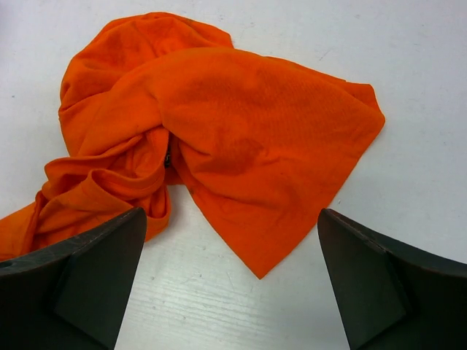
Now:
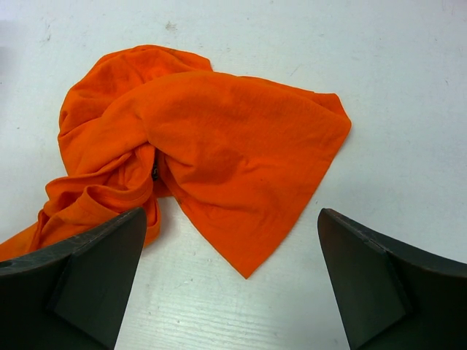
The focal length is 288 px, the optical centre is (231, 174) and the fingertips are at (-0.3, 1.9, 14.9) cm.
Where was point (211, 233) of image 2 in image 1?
[224, 228]
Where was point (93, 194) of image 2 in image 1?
[98, 179]
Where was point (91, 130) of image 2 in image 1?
[97, 106]
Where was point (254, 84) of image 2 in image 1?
[282, 67]
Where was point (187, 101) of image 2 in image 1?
[208, 82]
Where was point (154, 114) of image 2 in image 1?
[170, 94]
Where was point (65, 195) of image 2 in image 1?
[66, 177]
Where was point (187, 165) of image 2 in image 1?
[203, 154]
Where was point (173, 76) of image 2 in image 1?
[191, 52]
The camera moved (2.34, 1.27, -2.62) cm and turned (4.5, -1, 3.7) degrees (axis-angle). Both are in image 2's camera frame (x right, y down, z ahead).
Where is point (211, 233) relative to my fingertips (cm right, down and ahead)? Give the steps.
Same point in image 1: (224, 228)
Lens distortion: small
Without the rotation = (224, 228) rotated by (-4.5, 1, -3.7) degrees = (233, 252)
Shift in x = 233 − 211 = 22 px
Pixels from centre = 233 − 231 = 2 px
Depth = (focal length × move right − pixels from centre × move ahead) / shift = (288 × 2.34 − 2 × (-2.62)) / 22 = (673.92 − (-5.24)) / 22 = 679.16 / 22 = 30.9 cm
Right of the camera = (x − centre x) × depth / focal length = (211 − 231) × 30.9 / 288 = -2.1 cm
Down from the camera = (y − centre y) × depth / focal length = (233 − 174) × 30.9 / 288 = 6.3 cm
Offset = (right, down, depth) − fingertips = (-2.1, 6.3, 30.9) − (-0.3, 1.9, 14.9) = (-1.8, 4.4, 16.0) cm
If I closed now, would that point be between the fingertips? no
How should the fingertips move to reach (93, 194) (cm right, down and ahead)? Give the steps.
Same point in image 1: (98, 179)
Lens distortion: small
Without the rotation = (98, 179) rotated by (-4.5, 1, -3.7) degrees = (105, 210)
Shift in y = 210 − 194 = 16 px
Pixels from centre = 210 − 174 = 36 px
Depth = (focal length × move down − pixels from centre × move ahead) / shift = (288 × 1.27 − 36 × (-2.62)) / 16 = (365.76 − (-94.32)) / 16 = 460.08 / 16 = 28.8 cm
Right of the camera = (x − centre x) × depth / focal length = (93 − 231) × 28.8 / 288 = -13.8 cm
Down from the camera = (y − centre y) × depth / focal length = (194 − 174) × 28.8 / 288 = 2.0 cm
Offset = (right, down, depth) − fingertips = (-13.8, 2.0, 28.8) − (-0.3, 1.9, 14.9) = (-13.5, 0.1, 13.9) cm
If I closed now, would that point be between the fingertips? no
